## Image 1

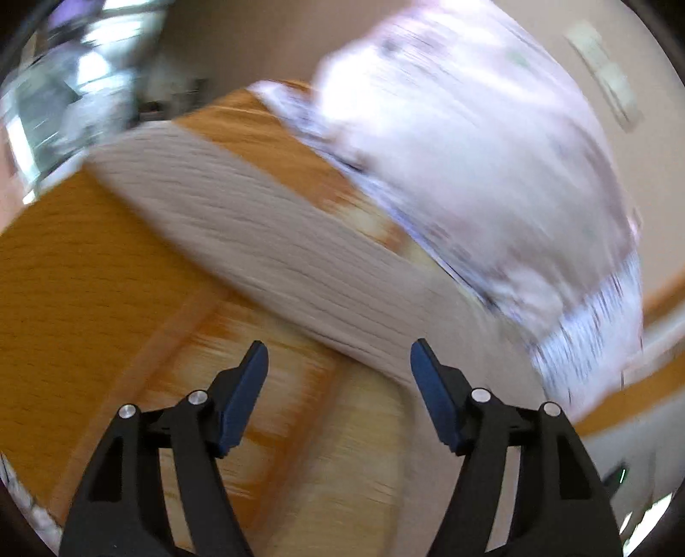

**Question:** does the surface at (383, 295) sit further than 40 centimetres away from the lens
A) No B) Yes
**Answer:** A

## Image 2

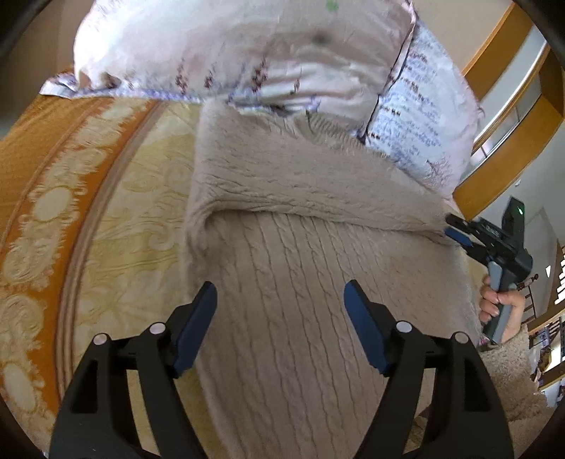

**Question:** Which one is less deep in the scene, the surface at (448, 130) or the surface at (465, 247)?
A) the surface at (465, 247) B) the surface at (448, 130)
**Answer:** A

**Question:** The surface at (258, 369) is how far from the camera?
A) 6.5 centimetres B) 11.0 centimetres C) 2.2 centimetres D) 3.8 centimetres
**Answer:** B

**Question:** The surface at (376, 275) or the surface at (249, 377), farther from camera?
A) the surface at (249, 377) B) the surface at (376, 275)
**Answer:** B

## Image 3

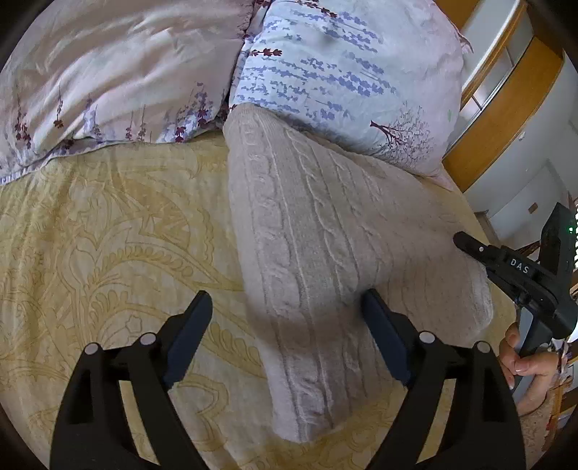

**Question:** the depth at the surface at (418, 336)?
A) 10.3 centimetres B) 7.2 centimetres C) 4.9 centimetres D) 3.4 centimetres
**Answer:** B

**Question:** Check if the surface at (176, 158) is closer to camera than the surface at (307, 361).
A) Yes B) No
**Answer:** B

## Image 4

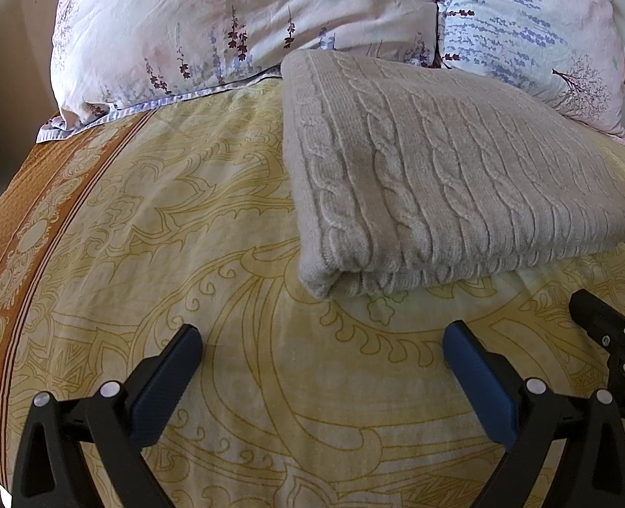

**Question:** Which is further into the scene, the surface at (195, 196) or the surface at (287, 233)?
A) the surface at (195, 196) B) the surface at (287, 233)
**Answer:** A

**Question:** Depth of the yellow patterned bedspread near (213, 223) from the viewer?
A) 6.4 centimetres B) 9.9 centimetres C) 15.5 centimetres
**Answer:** C

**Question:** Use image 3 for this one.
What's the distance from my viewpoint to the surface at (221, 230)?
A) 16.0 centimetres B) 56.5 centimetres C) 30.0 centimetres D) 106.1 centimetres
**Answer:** A

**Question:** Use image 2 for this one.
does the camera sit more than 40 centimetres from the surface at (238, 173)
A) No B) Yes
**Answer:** A

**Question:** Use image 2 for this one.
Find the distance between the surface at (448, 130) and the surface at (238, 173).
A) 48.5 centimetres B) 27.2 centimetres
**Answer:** A

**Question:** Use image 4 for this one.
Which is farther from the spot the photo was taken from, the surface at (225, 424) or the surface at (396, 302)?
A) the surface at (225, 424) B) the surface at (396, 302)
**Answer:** B

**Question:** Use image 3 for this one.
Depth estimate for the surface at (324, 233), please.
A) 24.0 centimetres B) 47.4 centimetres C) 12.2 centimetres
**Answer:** C

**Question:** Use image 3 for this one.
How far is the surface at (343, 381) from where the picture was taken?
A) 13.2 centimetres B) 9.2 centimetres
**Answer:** B

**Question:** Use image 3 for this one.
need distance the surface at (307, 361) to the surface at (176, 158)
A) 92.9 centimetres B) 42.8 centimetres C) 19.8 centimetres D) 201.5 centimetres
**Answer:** C

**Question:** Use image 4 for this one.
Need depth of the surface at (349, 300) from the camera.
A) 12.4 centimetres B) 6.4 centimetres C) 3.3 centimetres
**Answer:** A

